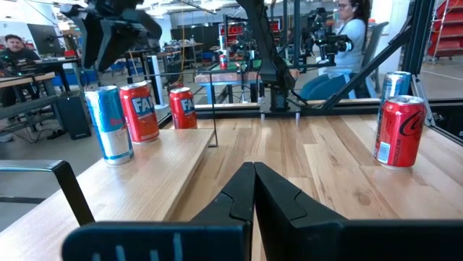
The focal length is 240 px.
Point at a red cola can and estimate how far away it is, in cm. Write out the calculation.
Location: (182, 104)
Edge pixels: (172, 110), (194, 106)
Size in pixels = sqrt((194 - 172)^2 + (110 - 106)^2) = 22 px
Actual size: about 6.2 cm
Distance = focal length * actual size / size in pixels = 240 * 6.2 / 22 = 67.6 cm
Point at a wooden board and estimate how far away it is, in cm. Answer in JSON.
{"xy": [134, 191], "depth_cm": 34.4}
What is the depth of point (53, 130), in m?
3.271
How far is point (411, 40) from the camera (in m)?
0.632
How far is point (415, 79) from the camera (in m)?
0.644
